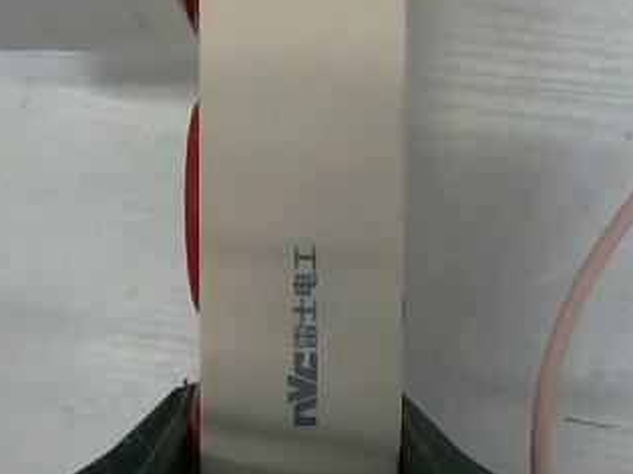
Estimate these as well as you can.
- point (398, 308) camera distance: 11 cm
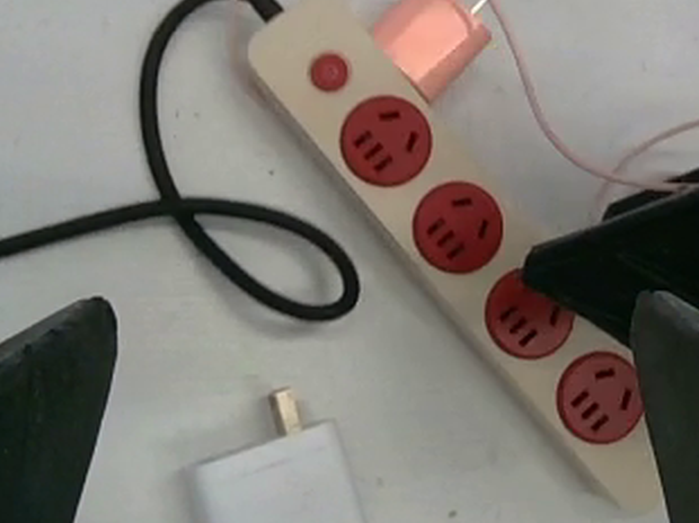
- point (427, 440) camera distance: 36 cm
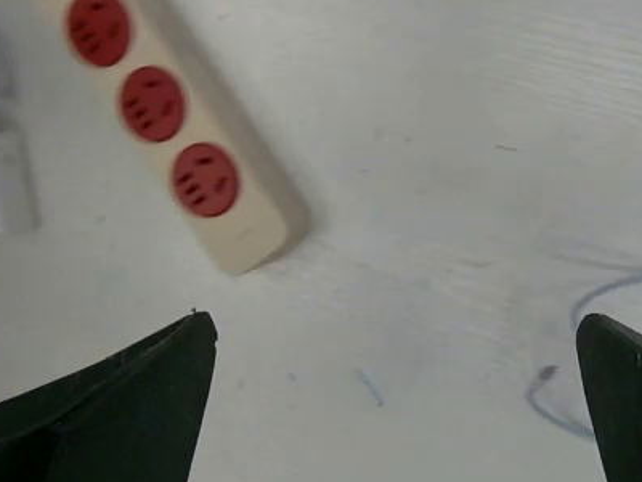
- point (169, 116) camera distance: 32 cm
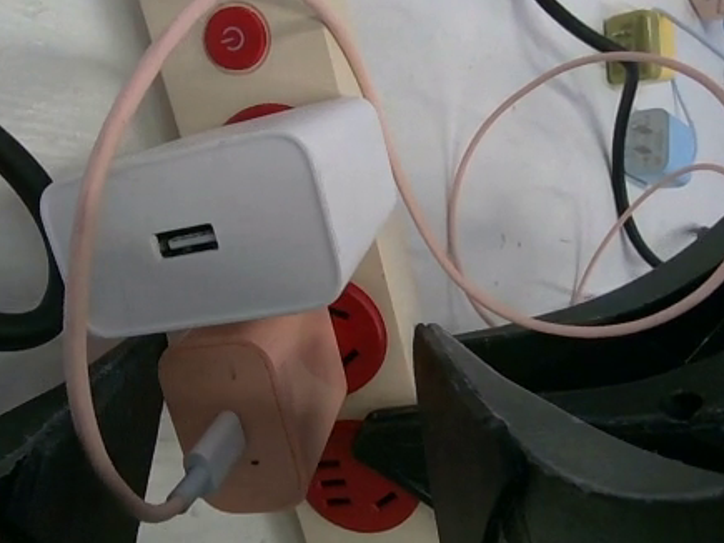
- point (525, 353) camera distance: 20 cm
